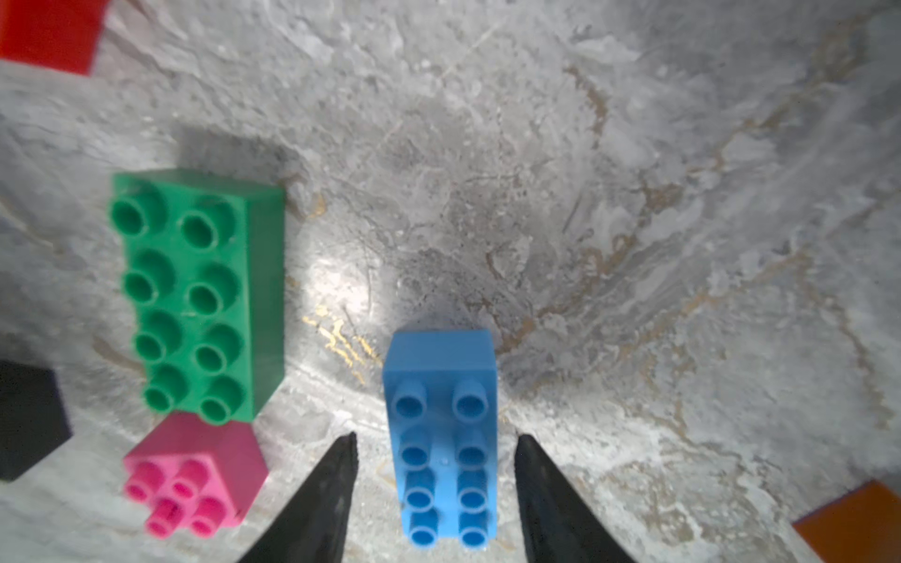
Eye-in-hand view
[request] I need the width of the light blue long brick at column 441, row 467. No need to be exact.
[reply] 1in.
[request] The green long brick at column 194, row 292 and the pink square brick at column 194, row 472: which of them is farther from the lens?
[reply] The pink square brick.
[request] Q: distance between the pink square brick at column 194, row 472 and the light blue long brick at column 441, row 467? No need to be exact.
[reply] 3in.
